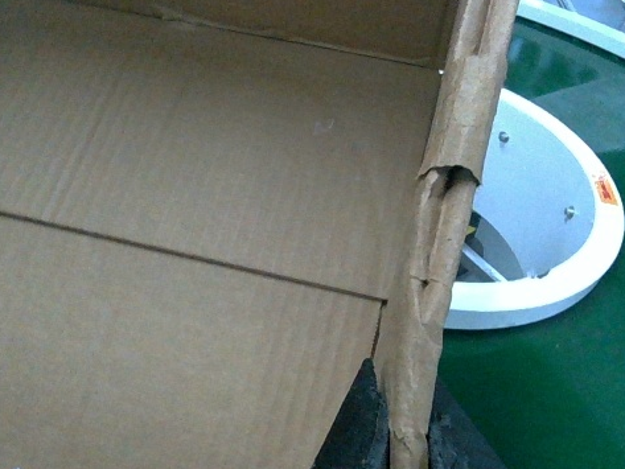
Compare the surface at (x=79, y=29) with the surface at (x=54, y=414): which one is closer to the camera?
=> The surface at (x=54, y=414).
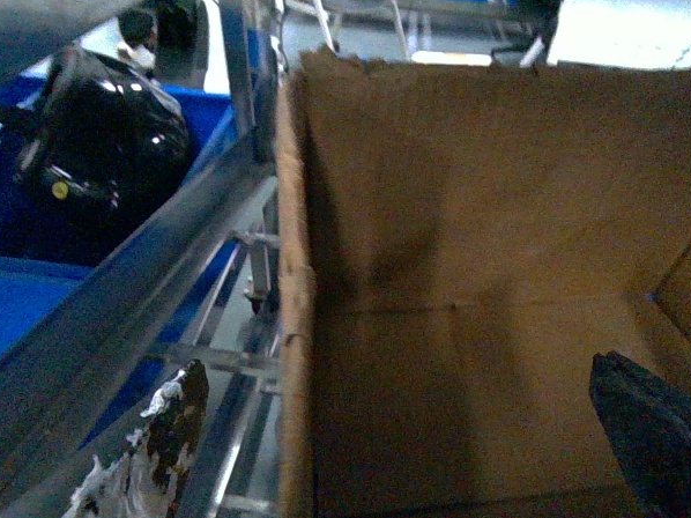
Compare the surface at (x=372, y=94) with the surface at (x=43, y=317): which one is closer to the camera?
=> The surface at (x=372, y=94).
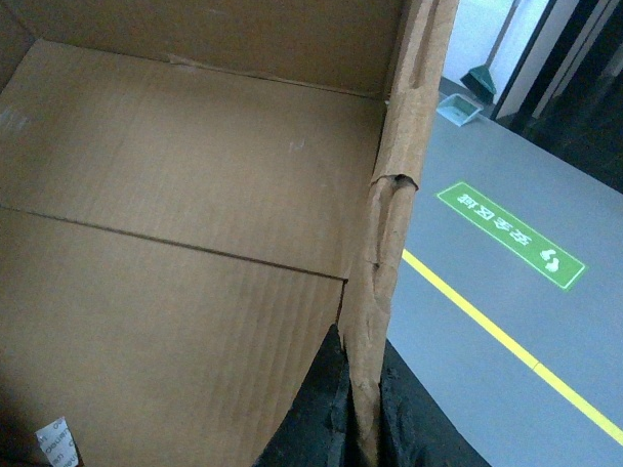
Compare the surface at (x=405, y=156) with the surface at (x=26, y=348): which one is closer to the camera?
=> The surface at (x=405, y=156).
